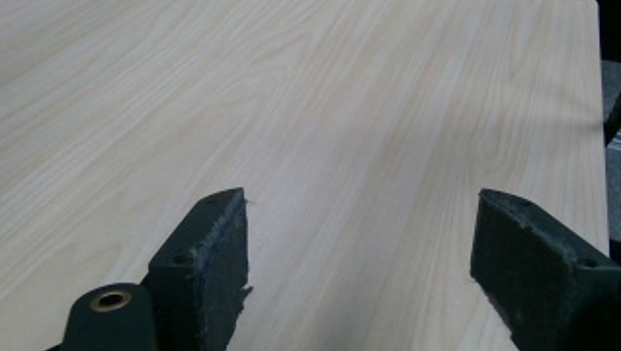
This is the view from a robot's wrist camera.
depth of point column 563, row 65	34.5 centimetres.
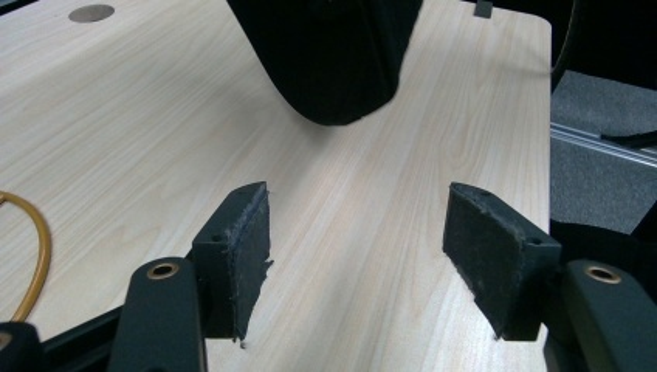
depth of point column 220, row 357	17.1 centimetres.
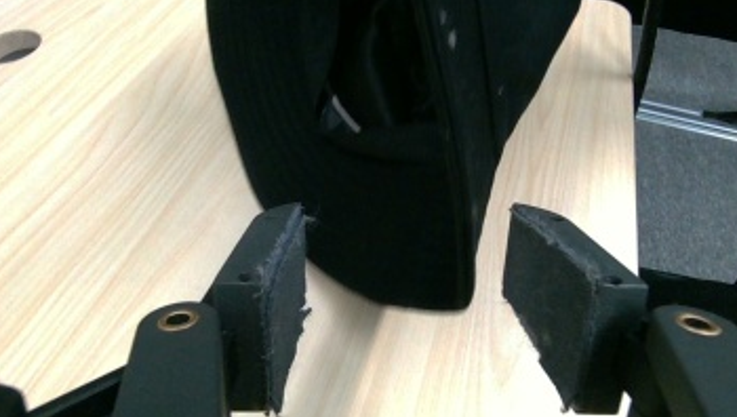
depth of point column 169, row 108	34.8 centimetres.
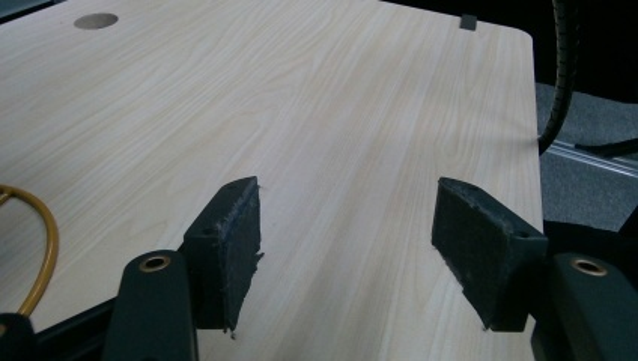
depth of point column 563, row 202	112.5 centimetres.
